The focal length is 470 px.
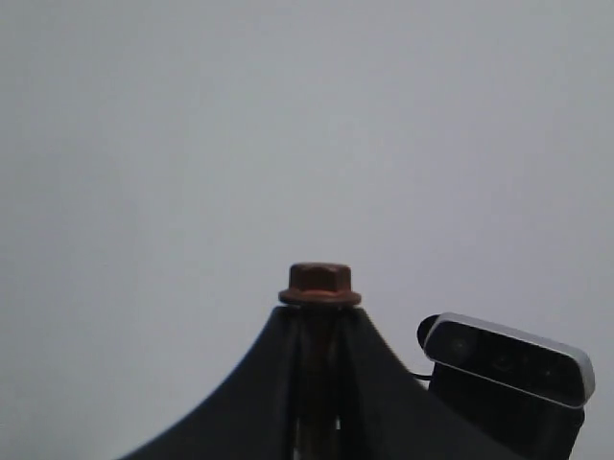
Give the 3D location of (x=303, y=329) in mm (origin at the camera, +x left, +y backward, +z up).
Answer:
(1, -109, -28)

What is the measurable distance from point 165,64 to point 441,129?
36.0 centimetres

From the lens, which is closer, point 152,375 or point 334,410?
point 334,410

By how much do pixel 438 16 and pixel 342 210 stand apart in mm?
251

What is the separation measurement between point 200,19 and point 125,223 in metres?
0.285

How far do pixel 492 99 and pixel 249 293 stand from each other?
37.6cm

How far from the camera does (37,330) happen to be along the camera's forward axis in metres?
0.676

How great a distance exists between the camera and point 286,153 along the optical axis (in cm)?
59.5

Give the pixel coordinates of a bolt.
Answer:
(318, 286)

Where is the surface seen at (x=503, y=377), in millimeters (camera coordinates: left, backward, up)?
(-92, -226, -80)

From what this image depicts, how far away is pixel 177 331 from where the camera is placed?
0.633 metres

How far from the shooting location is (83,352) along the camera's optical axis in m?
0.665

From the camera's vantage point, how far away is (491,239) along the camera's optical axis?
0.549 meters

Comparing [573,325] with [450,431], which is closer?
[450,431]

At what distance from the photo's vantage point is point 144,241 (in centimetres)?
63.7

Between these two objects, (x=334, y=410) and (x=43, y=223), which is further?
(x=43, y=223)

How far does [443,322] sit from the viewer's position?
0.241 metres

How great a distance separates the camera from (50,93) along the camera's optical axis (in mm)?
654
